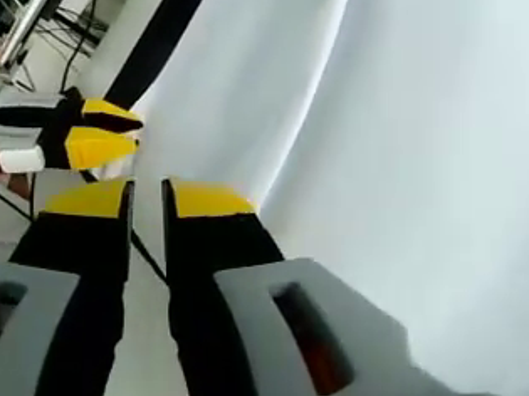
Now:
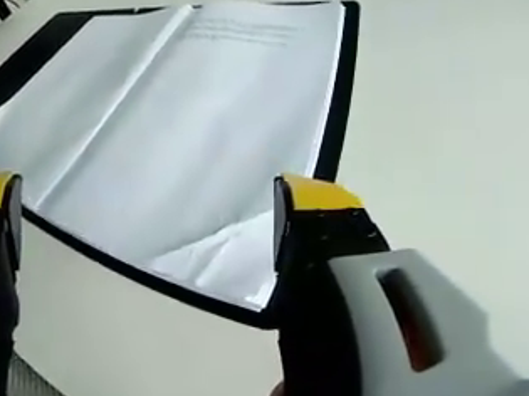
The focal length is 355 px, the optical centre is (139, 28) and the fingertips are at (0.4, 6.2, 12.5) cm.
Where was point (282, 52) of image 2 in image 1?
out of view
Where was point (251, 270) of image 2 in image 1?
out of view
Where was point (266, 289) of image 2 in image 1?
out of view
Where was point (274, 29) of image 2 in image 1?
out of view
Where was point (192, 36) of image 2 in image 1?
out of view
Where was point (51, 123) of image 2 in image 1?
[233, 78]
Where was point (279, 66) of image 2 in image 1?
out of view
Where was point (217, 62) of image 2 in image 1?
out of view
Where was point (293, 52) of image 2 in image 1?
out of view
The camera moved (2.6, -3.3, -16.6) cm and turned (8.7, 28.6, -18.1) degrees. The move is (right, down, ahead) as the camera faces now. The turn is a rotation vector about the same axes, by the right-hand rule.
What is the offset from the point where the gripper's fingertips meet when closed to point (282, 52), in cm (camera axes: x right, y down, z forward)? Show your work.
In image 1: out of view, so can't triangulate
Depth by eye ≈ 30.3 cm
Right of the camera ≈ 13.0 cm
Down from the camera ≈ 2.3 cm
From the fingertips = (right, down, depth) - fingertips = (13.0, 2.3, 30.3) - (0.4, 6.2, 12.5) = (12.6, -3.9, 17.8) cm
Would the fingertips close on that exact spot? no
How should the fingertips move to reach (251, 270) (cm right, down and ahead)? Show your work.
In image 1: out of view, so can't triangulate
Depth by eye ≈ 15.4 cm
Right of the camera ≈ 6.1 cm
Down from the camera ≈ 13.3 cm
From the fingertips = (right, down, depth) - fingertips = (6.1, 13.3, 15.4) - (0.4, 6.2, 12.5) = (5.7, 7.1, 2.9) cm
Would the fingertips close on that exact spot? no
